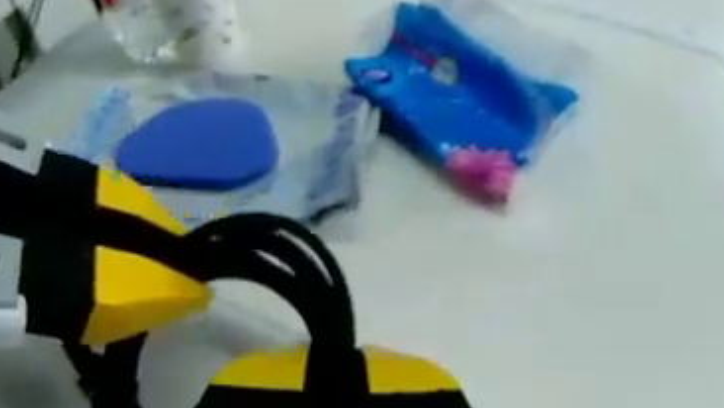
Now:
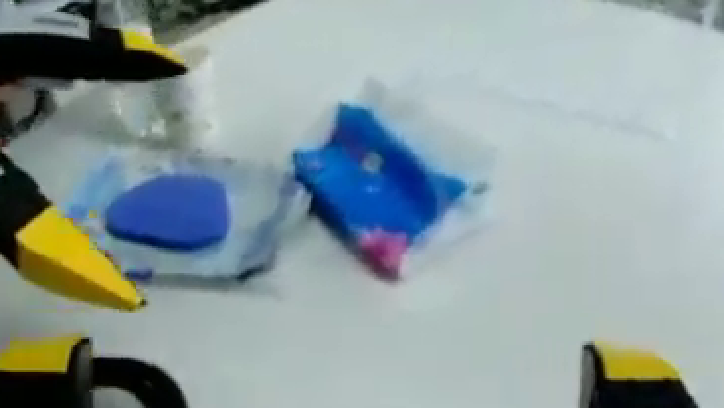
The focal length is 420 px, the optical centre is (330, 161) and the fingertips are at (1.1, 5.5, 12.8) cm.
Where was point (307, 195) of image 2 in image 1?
[374, 111]
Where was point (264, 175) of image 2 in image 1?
[309, 91]
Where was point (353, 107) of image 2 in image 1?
[416, 6]
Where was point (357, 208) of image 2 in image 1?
[439, 124]
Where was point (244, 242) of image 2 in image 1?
[303, 175]
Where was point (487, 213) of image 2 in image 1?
[579, 129]
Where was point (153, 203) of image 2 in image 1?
[175, 137]
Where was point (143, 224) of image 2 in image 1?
[167, 164]
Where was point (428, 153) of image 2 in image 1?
[517, 57]
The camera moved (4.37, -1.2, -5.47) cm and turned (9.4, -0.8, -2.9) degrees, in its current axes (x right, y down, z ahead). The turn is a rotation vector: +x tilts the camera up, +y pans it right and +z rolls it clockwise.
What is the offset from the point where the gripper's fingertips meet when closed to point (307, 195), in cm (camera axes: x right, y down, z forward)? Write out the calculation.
Same point in image 1: (374, 111)
Lens distortion: small
With the camera's turn undone = (374, 111) rotated by (-9.4, 0.8, 2.9) degrees = (380, 183)
Parallax in x = 380 - 307 = 73 px
Pixels from centre = 380 - 330 = 50 px
Depth = (focal length × move right - pixels from centre × move ahead) / parallax = (420 × 4.37 - 50 × (-5.47)) / 73 = (1835.4 - (-273.5)) / 73 = 2108.9 / 73 = 28.9 cm
Right of the camera = (x - centre x) × depth / focal length = (307 - 330) × 28.9 / 420 = -1.6 cm
Down from the camera = (y - centre y) × depth / focal length = (195 - 161) × 28.9 / 420 = 2.3 cm
Offset = (right, down, depth) - fingertips = (-1.6, 2.3, 28.9) - (1.1, 5.5, 12.8) = (-2.7, -3.2, 16.1) cm
If I closed now, would that point be between the fingertips? no
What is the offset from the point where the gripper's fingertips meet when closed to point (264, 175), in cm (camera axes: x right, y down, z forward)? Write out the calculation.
Same point in image 1: (309, 91)
Lens distortion: small
With the camera's turn undone = (309, 91) rotated by (-9.4, 0.8, 2.9) degrees = (317, 160)
Parallax in x = 317 - 264 = 53 px
Pixels from centre = 317 - 330 = -13 px
Depth = (focal length × move right - pixels from centre × move ahead) / parallax = (420 × 4.37 - (-13) × (-5.47)) / 53 = (1835.4 - 71.11) / 53 = 1764.29 / 53 = 33.3 cm
Right of the camera = (x - centre x) × depth / focal length = (264 - 330) × 33.3 / 420 = -5.2 cm
Down from the camera = (y - centre y) × depth / focal length = (175 - 161) × 33.3 / 420 = 1.1 cm
Offset = (right, down, depth) - fingertips = (-5.2, 1.1, 33.3) - (1.1, 5.5, 12.8) = (-6.3, -4.4, 20.5) cm
If I closed now, would that point be between the fingertips? no
